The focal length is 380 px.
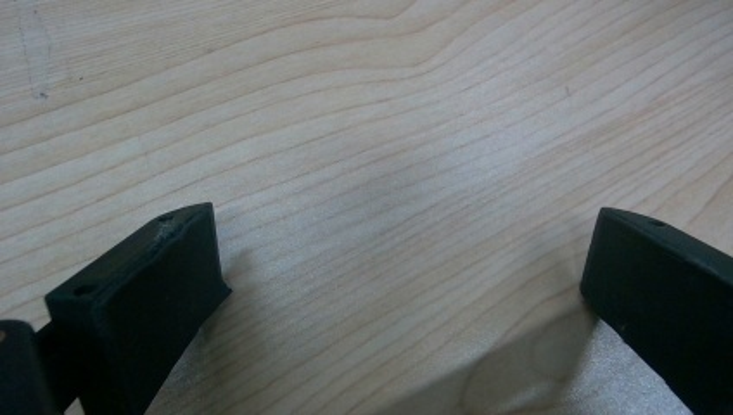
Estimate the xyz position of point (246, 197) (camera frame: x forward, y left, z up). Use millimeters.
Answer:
(107, 34, 3)

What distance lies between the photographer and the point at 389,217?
0.10 m

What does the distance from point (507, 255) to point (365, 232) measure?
3.8cm

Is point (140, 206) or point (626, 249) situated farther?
point (140, 206)

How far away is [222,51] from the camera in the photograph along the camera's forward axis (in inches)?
5.13

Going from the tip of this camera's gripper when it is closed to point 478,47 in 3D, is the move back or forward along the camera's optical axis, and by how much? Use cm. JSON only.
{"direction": "forward", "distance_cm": 1.8}

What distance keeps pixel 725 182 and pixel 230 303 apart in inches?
5.66

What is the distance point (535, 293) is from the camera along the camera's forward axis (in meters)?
0.10

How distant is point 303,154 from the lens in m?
0.11

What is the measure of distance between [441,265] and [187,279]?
6.1 cm

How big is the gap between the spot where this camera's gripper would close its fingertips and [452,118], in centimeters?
4.0

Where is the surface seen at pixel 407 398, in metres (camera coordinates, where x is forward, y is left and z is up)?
(0.086, -0.009, -0.044)

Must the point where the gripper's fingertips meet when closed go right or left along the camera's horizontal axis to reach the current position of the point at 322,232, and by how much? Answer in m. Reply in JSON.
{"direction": "left", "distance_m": 0.022}

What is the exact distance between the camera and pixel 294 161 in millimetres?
112

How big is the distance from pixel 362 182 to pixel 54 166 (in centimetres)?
9.2

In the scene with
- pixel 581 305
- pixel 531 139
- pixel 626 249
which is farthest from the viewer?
pixel 531 139

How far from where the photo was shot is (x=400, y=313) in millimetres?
94

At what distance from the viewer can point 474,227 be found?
10.3 cm

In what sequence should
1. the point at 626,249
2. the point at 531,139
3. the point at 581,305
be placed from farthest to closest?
the point at 531,139 → the point at 581,305 → the point at 626,249

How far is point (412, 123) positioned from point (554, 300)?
0.06 m

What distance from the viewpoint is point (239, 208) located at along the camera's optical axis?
0.10 meters

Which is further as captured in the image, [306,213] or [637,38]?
[637,38]

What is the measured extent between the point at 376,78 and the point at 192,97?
60 millimetres

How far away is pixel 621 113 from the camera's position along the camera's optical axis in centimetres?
12.0

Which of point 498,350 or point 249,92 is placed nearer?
point 498,350

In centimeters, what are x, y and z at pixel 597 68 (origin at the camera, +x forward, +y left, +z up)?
(12.8, -7.9, 4.8)

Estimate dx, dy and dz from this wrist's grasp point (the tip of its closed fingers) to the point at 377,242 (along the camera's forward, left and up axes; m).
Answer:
(-0.012, 0.007, -0.002)
